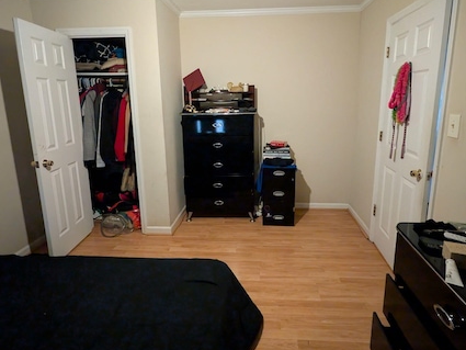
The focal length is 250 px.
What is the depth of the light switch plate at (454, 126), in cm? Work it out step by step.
Endpoints: (455, 113), (452, 138)
Actual size ~ 14.0 cm
Apparent size = sqrt((455 - 452)**2 + (138 - 113)**2) = 25 px
Distance = focal length * actual size / apparent size = 250 * 14.0 / 25 = 140.0 cm
